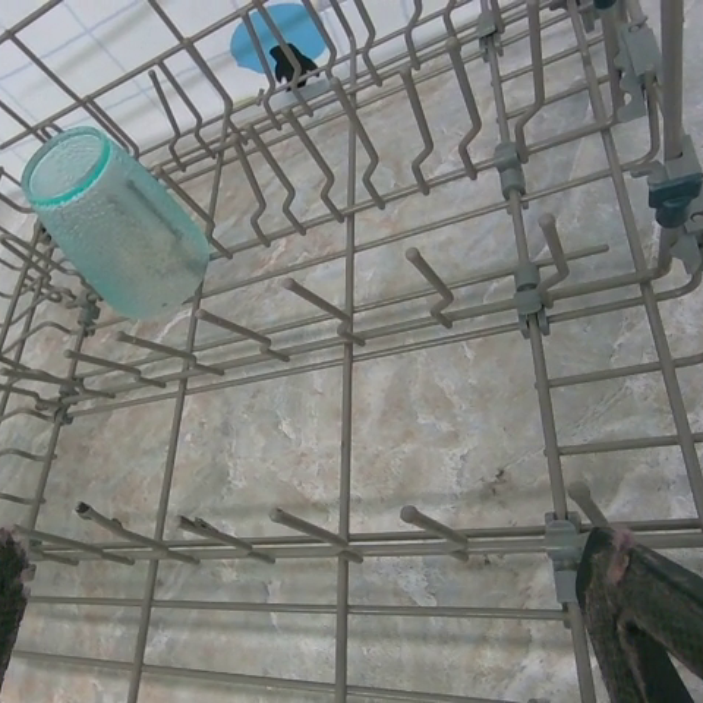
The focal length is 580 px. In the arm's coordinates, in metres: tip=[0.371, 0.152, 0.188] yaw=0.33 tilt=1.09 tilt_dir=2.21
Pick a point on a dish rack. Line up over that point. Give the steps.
Dish rack: pixel (300, 182)
Going straight down, the gripper lands at: (528, 642)
Error right in the picture ≈ -0.099 m
Error up in the picture ≈ 0.311 m
Picture right, in the arm's axes = (cos(yaw), sin(yaw)) = (cos(0.33), sin(0.33)) = (0.946, 0.324)
Picture up, in the arm's axes = (-sin(yaw), cos(yaw)) = (-0.324, 0.946)
Move = error right × picture right + error up × picture up = -0.099 × (0.946, 0.324) + 0.311 × (-0.324, 0.946) = (-0.194, 0.262) m
New position = tip + move = (0.371, 0.152) + (-0.194, 0.262) = (0.177, 0.414) m
Distance to move = √((-0.194)² + 0.262²) = 0.326 m
Lined up before moving (within 0.02 m)? 0.326 ≥ 0.02, so no
